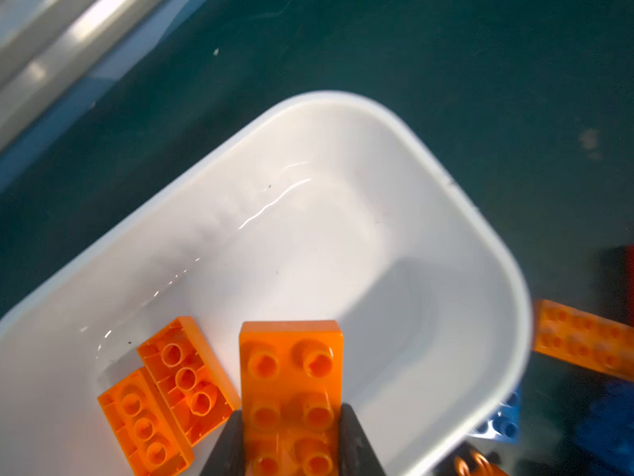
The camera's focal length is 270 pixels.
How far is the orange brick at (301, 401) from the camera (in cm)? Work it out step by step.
Actual size ≈ 2.9 cm
Edges: (244, 401), (340, 401)
Size in the image = 340 − 244 = 96 px
Depth = focal length × actual size ÷ size in the image = 270 × 2.9 ÷ 96 = 8.2 cm
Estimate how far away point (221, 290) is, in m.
0.18
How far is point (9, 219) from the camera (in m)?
0.20
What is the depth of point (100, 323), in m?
0.17
